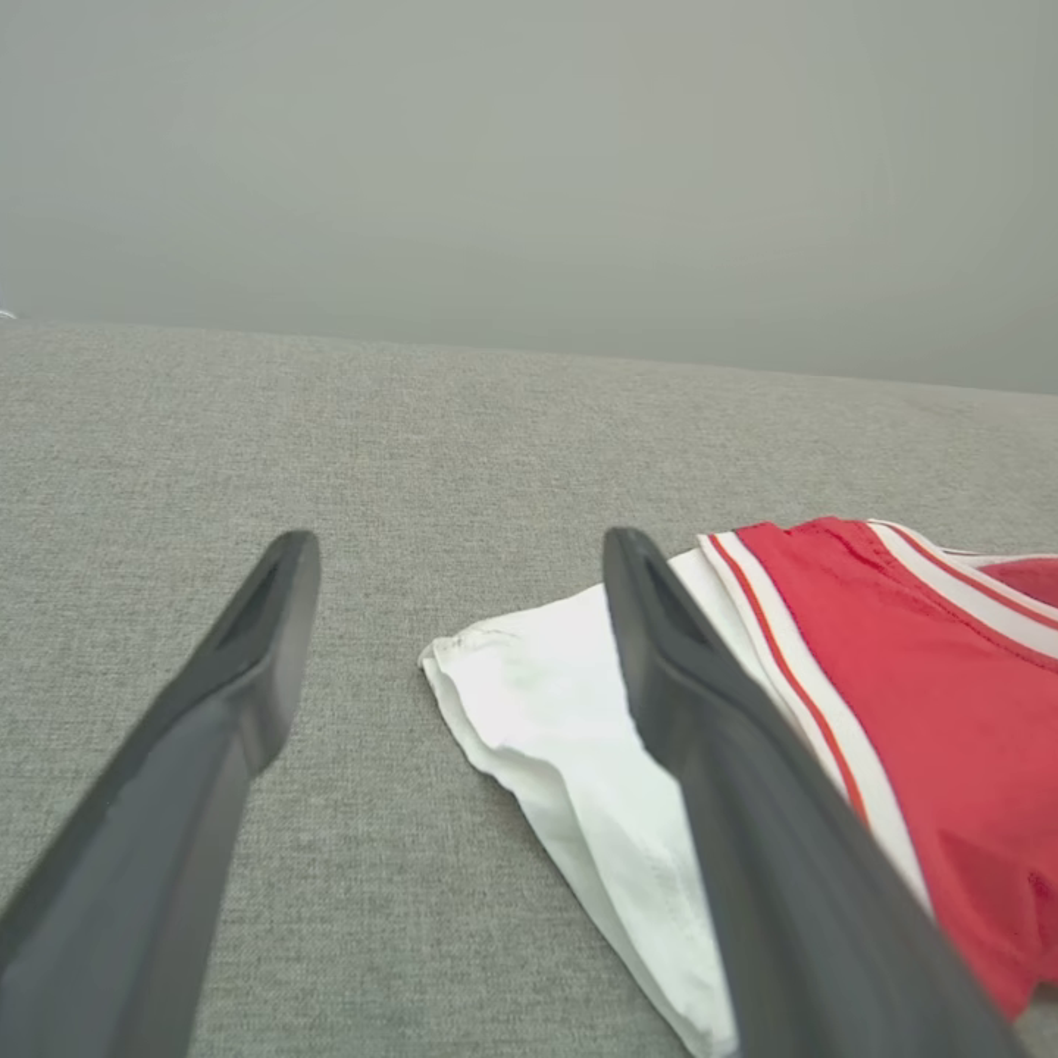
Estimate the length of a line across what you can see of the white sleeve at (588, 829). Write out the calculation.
True size ≈ 10.9 cm
Opposite edges: (508, 615), (654, 1004)
Size in the image = sqrt((654 - 508)^2 + (1004 - 615)^2) = 415 px
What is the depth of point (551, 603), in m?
0.251
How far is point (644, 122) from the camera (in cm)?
56.3
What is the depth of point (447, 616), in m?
0.240
